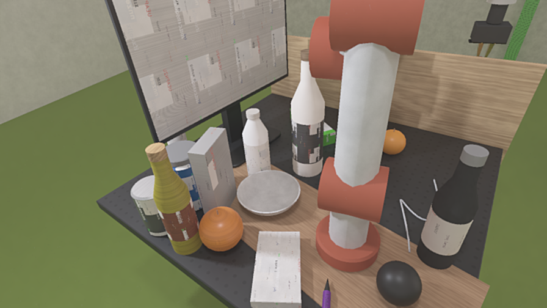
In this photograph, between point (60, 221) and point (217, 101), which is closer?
point (217, 101)

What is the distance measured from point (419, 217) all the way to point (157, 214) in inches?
20.78

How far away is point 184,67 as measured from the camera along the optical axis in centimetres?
65.4

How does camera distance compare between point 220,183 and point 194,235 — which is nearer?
point 194,235

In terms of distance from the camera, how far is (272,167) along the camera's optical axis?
785 mm

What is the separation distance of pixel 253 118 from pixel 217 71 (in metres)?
0.176

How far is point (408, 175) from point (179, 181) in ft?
1.771

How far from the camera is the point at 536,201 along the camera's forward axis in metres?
1.489

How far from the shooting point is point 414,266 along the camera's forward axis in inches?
20.66

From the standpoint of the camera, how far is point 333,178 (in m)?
0.455

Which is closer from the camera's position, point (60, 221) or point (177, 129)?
point (177, 129)

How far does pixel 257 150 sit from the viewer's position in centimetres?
68.3

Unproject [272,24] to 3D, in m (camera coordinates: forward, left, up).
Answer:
(0.835, 0.003, 0.366)

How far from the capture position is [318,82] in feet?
3.429

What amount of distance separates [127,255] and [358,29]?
1433mm

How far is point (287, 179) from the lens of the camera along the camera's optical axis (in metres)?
0.698

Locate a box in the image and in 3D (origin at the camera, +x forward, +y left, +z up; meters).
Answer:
[213,169], at (0.570, 0.116, -0.030)

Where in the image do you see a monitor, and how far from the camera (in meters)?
[201, 60], 0.685 meters

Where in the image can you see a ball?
(398, 283)

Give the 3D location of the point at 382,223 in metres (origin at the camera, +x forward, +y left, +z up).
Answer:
(0.609, -0.224, -0.144)
